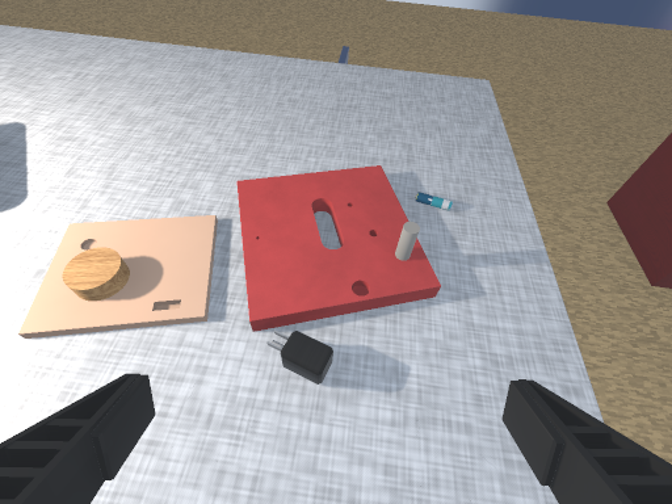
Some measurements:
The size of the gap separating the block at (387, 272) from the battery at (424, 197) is 34 mm.
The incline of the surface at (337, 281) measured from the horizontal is 0°.
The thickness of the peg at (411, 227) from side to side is 17 mm.
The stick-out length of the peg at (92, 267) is 22 mm.
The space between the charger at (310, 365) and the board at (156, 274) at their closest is 76 mm.
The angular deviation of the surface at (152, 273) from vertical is 90°.
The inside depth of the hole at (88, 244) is 6 mm.
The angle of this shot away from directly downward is 38°.
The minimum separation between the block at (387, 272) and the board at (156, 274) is 31 mm.
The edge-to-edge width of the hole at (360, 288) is 20 mm.
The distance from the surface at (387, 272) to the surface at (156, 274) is 256 mm.
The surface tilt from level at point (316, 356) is 1°.
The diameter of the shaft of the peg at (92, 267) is 54 mm.
